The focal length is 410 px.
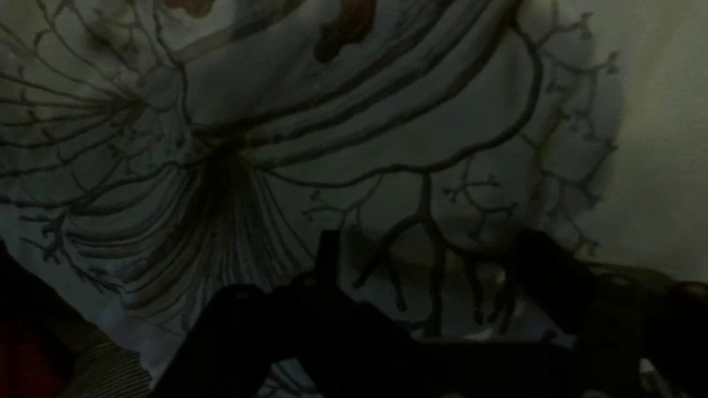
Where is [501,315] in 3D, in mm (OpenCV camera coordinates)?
(56, 44, 156)

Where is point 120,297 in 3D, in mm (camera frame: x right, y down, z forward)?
(-122, 50, 211)

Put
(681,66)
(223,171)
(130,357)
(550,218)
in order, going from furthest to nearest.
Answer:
1. (130,357)
2. (223,171)
3. (550,218)
4. (681,66)

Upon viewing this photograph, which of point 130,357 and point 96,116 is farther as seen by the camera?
point 130,357

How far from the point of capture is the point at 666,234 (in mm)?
132

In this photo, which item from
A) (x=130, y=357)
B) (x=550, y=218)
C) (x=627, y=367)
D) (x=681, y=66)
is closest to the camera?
(x=627, y=367)

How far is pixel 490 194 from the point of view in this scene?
144mm

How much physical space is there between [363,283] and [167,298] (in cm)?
10.3

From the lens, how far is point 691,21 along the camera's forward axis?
0.366 ft

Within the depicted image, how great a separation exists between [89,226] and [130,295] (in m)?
0.040

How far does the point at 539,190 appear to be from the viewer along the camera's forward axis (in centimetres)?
14.0

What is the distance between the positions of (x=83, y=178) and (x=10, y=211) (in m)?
0.064

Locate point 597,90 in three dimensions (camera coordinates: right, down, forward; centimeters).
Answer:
(7.3, -3.4, 12.3)

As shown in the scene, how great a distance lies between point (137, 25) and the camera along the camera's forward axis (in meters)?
0.150

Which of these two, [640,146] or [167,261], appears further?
[167,261]

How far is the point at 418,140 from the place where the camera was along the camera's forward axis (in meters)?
0.143

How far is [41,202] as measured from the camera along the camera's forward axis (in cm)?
20.0

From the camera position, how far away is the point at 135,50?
155 millimetres

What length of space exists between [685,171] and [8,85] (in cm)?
25.7

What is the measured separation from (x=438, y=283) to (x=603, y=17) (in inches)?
4.02

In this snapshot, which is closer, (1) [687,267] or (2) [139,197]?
(1) [687,267]

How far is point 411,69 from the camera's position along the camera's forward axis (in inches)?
5.23

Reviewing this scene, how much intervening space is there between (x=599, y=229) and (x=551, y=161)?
3.0 centimetres
